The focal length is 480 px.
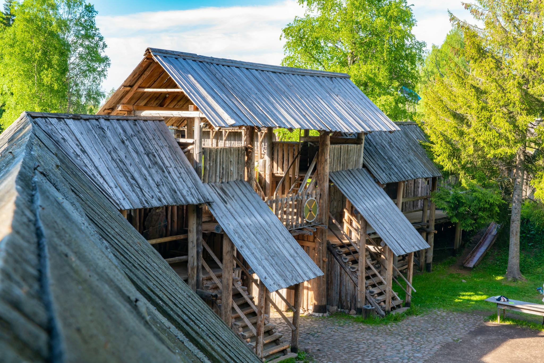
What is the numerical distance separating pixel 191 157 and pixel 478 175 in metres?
13.6

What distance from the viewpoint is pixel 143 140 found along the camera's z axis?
10.4 meters

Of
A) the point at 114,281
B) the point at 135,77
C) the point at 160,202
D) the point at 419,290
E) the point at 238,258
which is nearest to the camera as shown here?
the point at 114,281

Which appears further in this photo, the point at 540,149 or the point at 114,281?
the point at 540,149

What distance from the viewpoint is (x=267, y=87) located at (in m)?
13.8

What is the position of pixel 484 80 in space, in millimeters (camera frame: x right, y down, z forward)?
(8361, -3963, 18922)

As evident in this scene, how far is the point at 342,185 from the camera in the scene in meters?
15.1

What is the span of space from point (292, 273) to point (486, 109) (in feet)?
39.3

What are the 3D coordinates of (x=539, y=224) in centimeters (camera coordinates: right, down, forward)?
(1150, 187, 2067)

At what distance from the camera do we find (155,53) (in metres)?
11.4

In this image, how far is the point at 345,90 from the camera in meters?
17.0

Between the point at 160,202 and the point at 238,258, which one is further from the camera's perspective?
the point at 238,258

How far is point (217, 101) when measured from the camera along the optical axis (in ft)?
36.5

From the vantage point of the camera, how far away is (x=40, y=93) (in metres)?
28.2

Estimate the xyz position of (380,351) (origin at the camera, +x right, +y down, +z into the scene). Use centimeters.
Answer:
(281, 441, 1247)

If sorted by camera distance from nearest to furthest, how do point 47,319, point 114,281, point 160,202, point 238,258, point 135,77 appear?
point 47,319
point 114,281
point 160,202
point 135,77
point 238,258

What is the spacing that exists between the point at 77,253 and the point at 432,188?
21705 mm

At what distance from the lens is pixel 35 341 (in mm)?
694

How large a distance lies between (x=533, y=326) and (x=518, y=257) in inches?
205

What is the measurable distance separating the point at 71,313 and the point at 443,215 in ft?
77.2

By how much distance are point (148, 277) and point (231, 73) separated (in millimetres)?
11062

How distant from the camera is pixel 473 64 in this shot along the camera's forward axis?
63.7 feet
